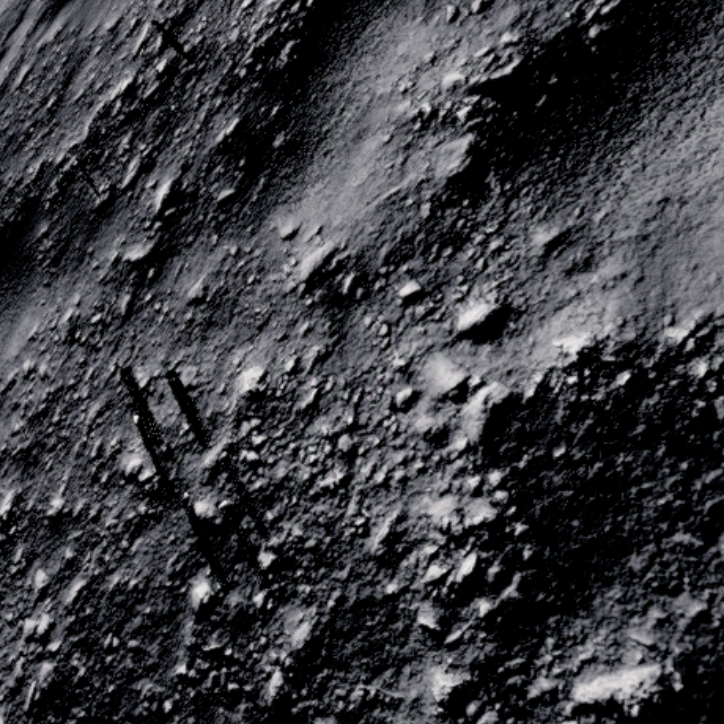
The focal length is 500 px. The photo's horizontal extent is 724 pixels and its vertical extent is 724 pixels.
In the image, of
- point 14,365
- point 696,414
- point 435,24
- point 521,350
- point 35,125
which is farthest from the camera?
point 35,125

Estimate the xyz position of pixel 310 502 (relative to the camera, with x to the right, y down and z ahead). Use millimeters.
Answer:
(-119, 324, 1180)

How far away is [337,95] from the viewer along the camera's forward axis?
1.59 m

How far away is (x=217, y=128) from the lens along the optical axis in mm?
1929

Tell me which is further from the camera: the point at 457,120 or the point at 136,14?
the point at 136,14

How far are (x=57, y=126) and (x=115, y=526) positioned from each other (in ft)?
8.36

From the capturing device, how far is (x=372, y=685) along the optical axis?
982 mm

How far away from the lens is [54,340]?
210 centimetres

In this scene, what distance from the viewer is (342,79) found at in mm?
1605

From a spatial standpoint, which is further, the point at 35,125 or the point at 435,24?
the point at 35,125

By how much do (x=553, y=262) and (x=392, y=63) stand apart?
35.0 inches

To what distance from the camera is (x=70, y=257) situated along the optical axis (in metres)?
2.28

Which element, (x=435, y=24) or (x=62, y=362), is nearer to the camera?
(x=435, y=24)

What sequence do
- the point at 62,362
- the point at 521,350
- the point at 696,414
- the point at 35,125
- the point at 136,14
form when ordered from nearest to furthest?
the point at 696,414 → the point at 521,350 → the point at 62,362 → the point at 136,14 → the point at 35,125

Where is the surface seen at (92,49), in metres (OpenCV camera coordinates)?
(-1.66, -1.92, 3.00)

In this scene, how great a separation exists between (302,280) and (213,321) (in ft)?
1.17

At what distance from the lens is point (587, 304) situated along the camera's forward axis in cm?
98

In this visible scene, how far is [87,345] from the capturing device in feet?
6.38

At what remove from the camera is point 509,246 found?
1104mm

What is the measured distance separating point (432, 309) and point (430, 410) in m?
0.24

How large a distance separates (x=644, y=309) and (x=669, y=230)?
0.16 meters

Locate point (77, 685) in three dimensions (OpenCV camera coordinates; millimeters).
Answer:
(-777, 881, 1405)

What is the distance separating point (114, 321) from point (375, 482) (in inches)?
51.8
